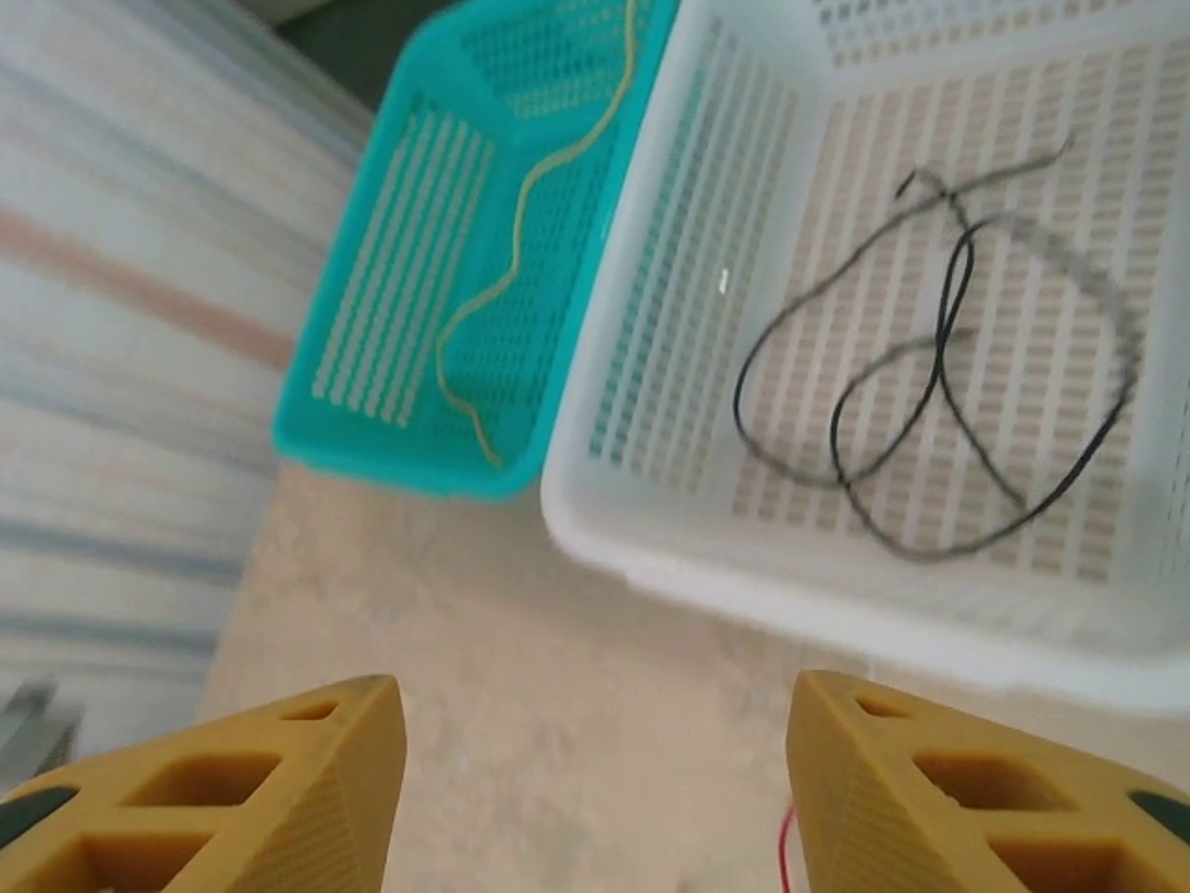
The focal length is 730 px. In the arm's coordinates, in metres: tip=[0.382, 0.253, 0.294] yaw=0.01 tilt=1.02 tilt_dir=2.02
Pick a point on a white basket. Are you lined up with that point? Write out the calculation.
White basket: pixel (794, 110)
Spot straight below the gripper: (982, 748)
Offset right in the picture ≈ -0.029 m
Offset up in the picture ≈ 0.347 m
Picture right, in the arm's axes = (cos(yaw), sin(yaw)) = (cos(0.01), sin(0.01)) = (1.000, 0.010)
Picture up, in the arm's axes = (-sin(yaw), cos(yaw)) = (-0.010, 1.000)
Move = offset right × picture right + offset up × picture up = -0.029 × (1.000, 0.010) + 0.347 × (-0.010, 1.000) = (-0.032, 0.347) m
Goal = tip + move = (0.382, 0.253) + (-0.032, 0.347) = (0.350, 0.600) m
Distance to move = √((-0.032)² + 0.347²) = 0.348 m
Lined up (within 0.02 m)? 0.348 ≥ 0.02, so no
